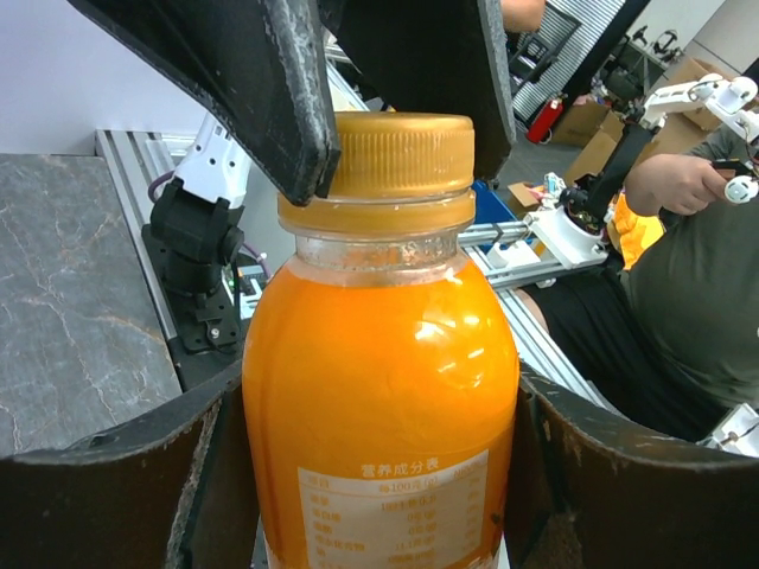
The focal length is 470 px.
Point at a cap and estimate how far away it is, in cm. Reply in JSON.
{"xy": [401, 180], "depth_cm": 8.3}
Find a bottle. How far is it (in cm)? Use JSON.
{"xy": [381, 366], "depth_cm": 8.1}
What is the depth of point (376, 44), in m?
0.113
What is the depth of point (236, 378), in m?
0.108
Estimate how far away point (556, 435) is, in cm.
8.6
